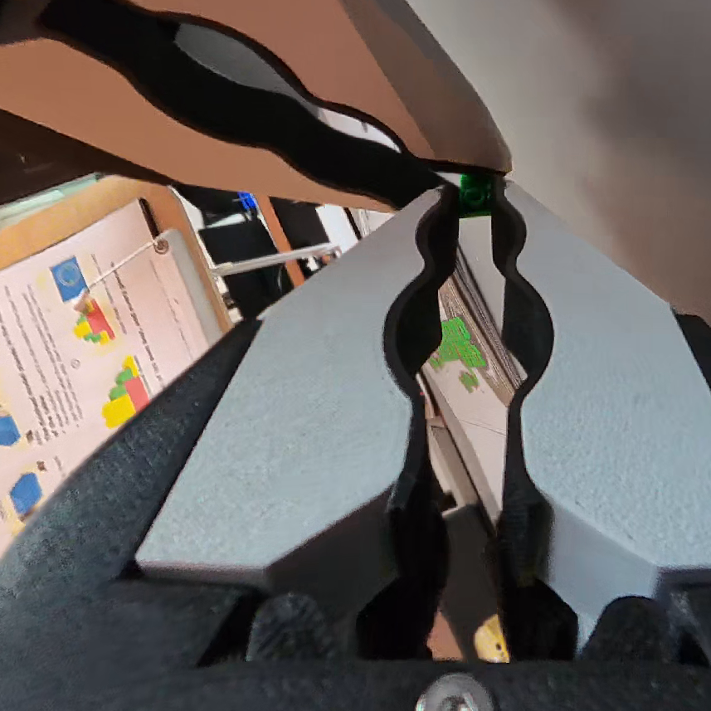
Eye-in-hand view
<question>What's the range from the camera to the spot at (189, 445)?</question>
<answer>The depth is 8.4 centimeters.</answer>
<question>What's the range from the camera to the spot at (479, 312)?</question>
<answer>The depth is 27.4 centimeters.</answer>
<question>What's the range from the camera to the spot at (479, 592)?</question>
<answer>The depth is 55.2 centimeters.</answer>
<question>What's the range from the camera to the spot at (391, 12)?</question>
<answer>The depth is 11.2 centimeters.</answer>
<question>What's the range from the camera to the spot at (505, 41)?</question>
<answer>The depth is 15.0 centimeters.</answer>
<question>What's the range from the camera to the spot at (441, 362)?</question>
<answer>The depth is 39.0 centimeters.</answer>
